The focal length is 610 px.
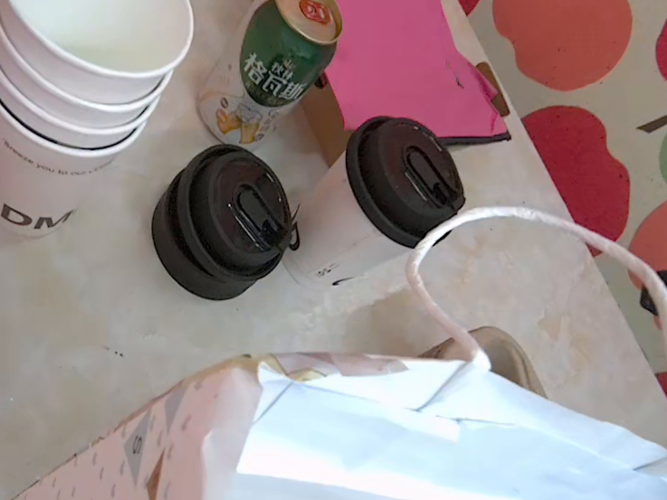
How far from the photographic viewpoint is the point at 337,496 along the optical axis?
0.599 ft

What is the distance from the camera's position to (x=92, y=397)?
0.344m

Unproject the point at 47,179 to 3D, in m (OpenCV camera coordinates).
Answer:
(-0.150, -0.035, 0.301)

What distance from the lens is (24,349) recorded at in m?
0.330

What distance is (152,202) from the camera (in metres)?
0.431

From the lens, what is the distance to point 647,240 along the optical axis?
808 mm

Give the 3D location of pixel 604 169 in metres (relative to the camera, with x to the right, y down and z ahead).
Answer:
(0.311, -0.083, 0.826)

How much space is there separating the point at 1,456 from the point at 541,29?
30.60 inches

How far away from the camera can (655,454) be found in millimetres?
177

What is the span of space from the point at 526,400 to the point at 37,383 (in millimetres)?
281

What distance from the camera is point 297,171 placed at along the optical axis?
21.16 inches

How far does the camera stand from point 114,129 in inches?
11.02

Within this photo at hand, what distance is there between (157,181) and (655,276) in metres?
0.311

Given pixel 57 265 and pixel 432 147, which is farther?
pixel 432 147

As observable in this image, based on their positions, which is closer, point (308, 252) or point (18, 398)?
point (18, 398)

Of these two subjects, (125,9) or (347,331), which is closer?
(125,9)

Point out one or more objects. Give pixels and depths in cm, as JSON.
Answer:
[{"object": "takeout coffee", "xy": [374, 198], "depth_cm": 40.6}, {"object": "loose lids", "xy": [224, 232], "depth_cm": 38.7}]

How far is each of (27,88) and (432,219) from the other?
25.3 centimetres
